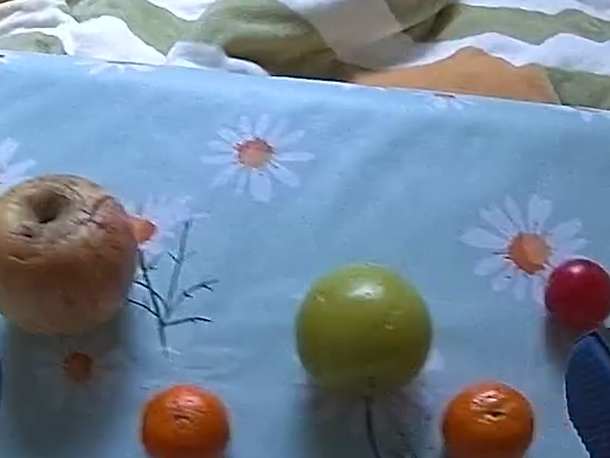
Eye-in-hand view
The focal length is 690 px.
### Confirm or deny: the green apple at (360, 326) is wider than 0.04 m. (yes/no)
Yes

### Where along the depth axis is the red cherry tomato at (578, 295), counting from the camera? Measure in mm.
273 mm

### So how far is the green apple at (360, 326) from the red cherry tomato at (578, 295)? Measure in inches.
4 in

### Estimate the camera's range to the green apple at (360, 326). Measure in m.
0.25 m

